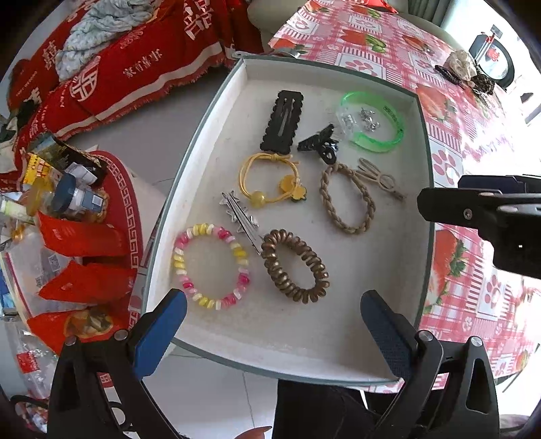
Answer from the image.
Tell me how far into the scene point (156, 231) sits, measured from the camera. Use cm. The depth is 14.6 centimeters.
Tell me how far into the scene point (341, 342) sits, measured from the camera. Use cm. Looks like 14.7 centimeters.
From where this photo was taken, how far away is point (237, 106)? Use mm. About 198 millimeters.
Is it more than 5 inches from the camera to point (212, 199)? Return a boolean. true
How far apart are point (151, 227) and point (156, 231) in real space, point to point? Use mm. They're about 351 millimeters apart.
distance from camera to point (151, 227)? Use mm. 437 millimeters or so.
